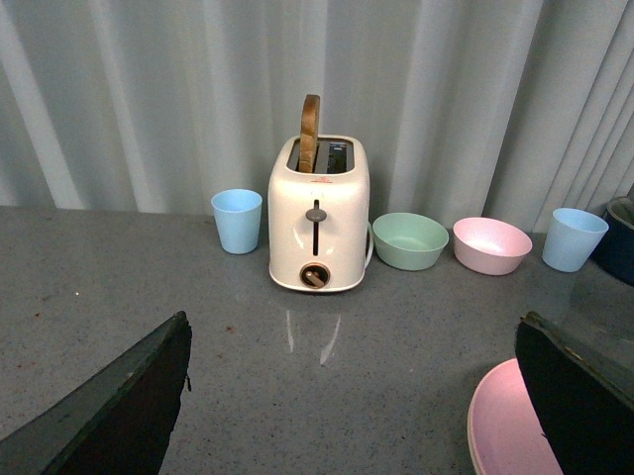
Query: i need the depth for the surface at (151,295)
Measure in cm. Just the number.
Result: 55.2
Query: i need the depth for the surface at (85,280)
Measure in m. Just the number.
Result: 0.577
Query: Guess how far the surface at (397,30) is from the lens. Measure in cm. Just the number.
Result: 58.0
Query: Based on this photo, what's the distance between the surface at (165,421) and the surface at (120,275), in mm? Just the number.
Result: 566
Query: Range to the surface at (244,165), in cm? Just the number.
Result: 69.3
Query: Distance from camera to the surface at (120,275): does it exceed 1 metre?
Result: no
